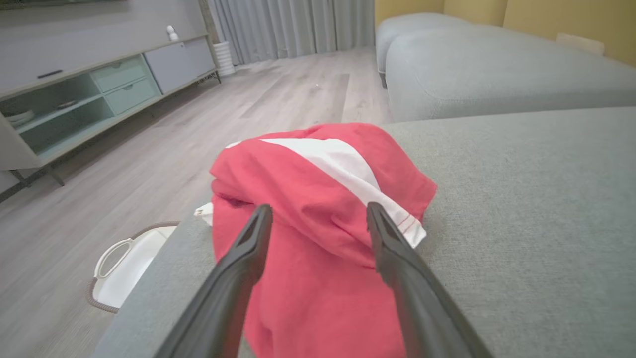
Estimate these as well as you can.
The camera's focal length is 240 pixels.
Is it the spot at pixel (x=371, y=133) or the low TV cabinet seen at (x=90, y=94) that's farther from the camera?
the low TV cabinet seen at (x=90, y=94)

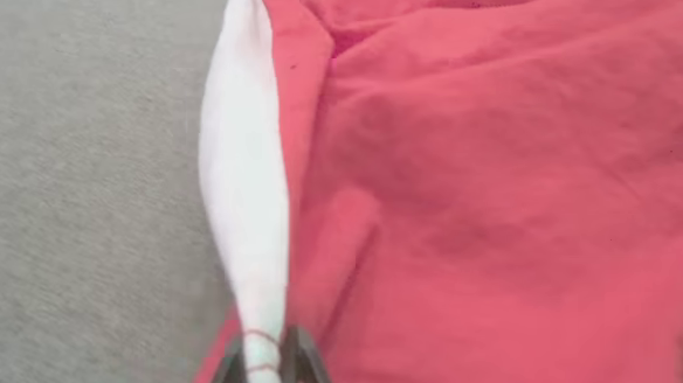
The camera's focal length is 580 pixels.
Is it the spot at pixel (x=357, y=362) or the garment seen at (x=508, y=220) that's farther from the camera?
the garment seen at (x=508, y=220)

